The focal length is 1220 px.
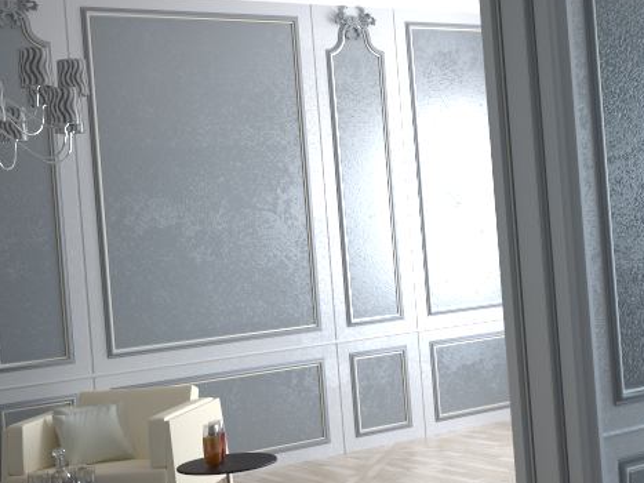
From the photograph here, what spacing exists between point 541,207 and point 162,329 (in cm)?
359

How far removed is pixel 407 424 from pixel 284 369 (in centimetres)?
92

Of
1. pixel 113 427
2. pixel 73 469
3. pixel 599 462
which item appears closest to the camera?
pixel 599 462

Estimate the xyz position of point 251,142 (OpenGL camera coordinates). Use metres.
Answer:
(-0.39, 0.56, -7.04)

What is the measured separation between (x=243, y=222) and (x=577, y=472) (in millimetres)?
3788

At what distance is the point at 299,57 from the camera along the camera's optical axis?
7.21m

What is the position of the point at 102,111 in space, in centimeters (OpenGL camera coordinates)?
(-114, 69, -660)

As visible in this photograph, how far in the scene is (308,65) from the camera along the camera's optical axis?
7.24 m

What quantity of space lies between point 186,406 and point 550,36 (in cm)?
298

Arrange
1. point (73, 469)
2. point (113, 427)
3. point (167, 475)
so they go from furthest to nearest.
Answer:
point (113, 427) → point (167, 475) → point (73, 469)

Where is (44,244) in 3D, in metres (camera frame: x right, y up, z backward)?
(-1.40, -0.02, -6.43)

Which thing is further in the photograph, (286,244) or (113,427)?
(286,244)

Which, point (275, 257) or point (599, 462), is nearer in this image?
point (599, 462)

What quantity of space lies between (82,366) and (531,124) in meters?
3.62

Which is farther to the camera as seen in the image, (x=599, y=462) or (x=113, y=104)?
(x=113, y=104)

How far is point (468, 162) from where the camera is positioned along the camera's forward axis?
7818 millimetres

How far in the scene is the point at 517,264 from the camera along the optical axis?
363 cm

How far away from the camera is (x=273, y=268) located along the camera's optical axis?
708 centimetres

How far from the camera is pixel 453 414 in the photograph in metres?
7.67

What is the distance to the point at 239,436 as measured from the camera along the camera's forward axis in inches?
273

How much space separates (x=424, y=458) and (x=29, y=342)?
2211 mm

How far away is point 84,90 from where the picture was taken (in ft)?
16.1

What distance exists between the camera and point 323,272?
725 centimetres
